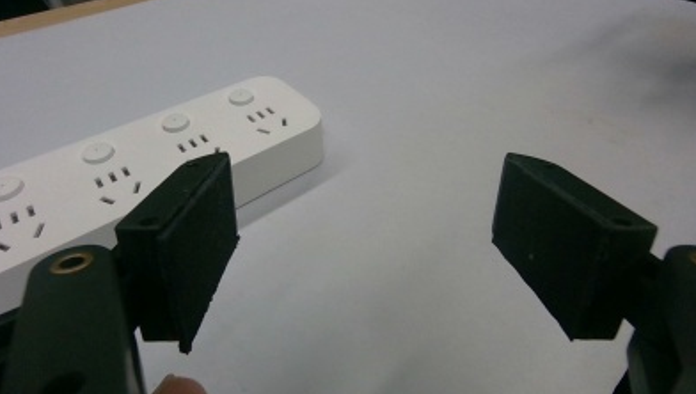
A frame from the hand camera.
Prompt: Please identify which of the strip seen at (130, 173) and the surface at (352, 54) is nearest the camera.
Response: Pretty sure it's the strip seen at (130, 173).

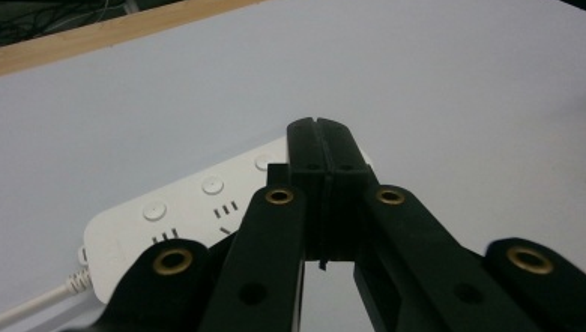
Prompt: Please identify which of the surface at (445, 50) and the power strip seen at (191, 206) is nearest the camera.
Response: Pretty sure it's the power strip seen at (191, 206).

